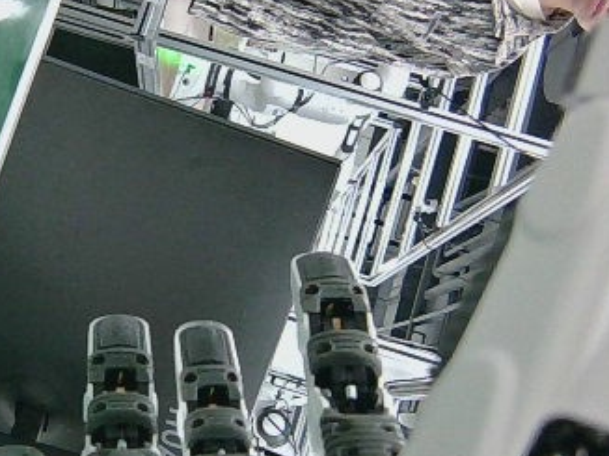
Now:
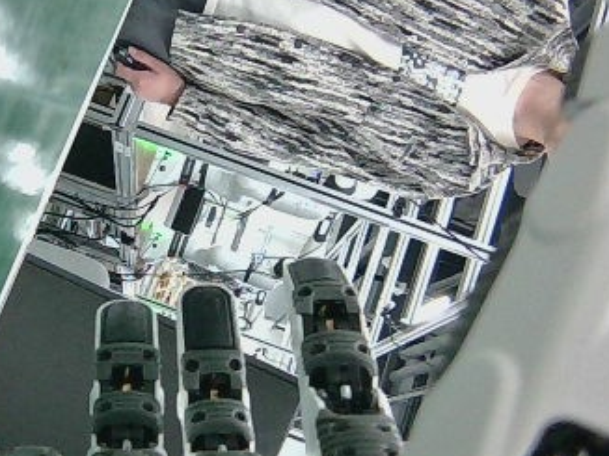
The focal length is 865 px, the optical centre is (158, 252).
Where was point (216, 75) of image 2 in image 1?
out of view
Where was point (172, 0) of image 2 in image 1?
out of view
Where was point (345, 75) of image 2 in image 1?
out of view
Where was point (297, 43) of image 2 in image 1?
out of view
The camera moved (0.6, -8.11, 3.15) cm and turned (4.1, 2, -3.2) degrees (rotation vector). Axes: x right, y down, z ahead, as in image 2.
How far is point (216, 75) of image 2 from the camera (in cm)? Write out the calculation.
In image 1: out of view, so can't triangulate
Depth by eye: about 153.2 cm
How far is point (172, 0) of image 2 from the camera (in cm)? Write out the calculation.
In image 1: out of view, so can't triangulate
Depth by eye: about 150.1 cm
